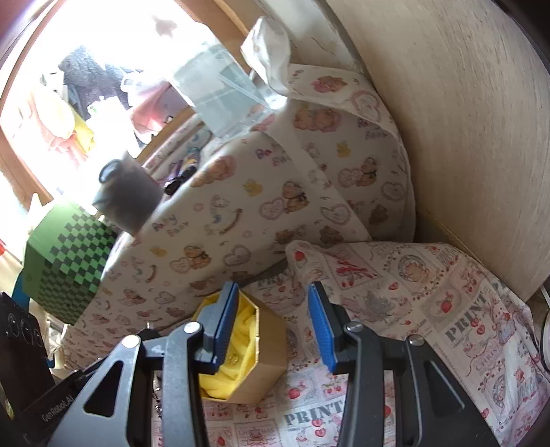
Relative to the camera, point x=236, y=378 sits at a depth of 5.7 inches.
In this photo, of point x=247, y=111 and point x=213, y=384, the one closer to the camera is point x=213, y=384.
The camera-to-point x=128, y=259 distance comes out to 8.4 inches.
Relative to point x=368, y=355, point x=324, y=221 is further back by 7.2 inches.
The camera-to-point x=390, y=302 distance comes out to 6.5 inches.
